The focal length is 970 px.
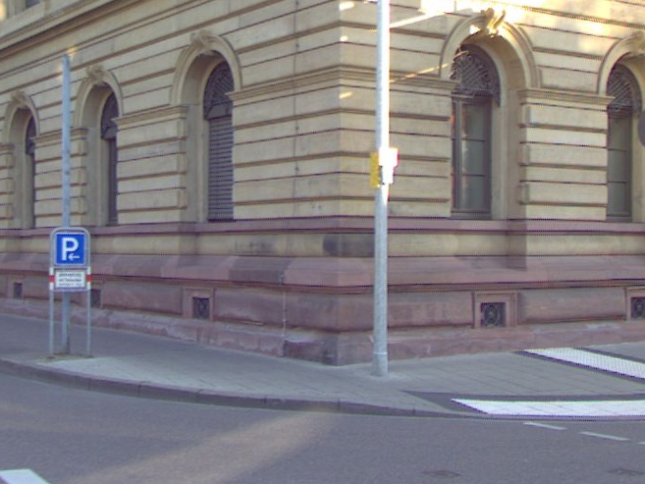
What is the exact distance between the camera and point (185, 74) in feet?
50.5

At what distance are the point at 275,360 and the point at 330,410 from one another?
2.47m

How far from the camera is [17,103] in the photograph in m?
20.0

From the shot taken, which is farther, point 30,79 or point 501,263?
point 30,79

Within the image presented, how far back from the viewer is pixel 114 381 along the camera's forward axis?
11.1 metres

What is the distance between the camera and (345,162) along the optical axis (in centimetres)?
1267

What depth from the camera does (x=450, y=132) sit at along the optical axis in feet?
44.8

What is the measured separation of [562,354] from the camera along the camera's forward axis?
13.5 metres

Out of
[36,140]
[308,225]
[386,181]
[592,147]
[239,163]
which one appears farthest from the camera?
[36,140]

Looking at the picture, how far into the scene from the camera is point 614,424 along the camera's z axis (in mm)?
9523

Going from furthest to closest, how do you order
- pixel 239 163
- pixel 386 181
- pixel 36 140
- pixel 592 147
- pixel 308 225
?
pixel 36 140, pixel 592 147, pixel 239 163, pixel 308 225, pixel 386 181

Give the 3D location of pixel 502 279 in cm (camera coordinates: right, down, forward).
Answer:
(243, 49, 1407)

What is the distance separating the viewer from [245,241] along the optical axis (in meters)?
14.0

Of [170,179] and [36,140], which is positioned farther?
[36,140]

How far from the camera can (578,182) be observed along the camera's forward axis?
15.1 meters

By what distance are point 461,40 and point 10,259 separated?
10792 mm

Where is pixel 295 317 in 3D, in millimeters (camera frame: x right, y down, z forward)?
(-387, 969, 13033)

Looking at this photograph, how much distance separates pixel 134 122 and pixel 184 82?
1.57 m

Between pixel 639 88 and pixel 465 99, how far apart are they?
371 cm

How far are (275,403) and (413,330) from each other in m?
3.26

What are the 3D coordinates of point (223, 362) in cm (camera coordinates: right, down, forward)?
(-125, 146, 1219)

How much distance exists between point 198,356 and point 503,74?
6.07m

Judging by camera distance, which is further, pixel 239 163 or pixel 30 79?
pixel 30 79
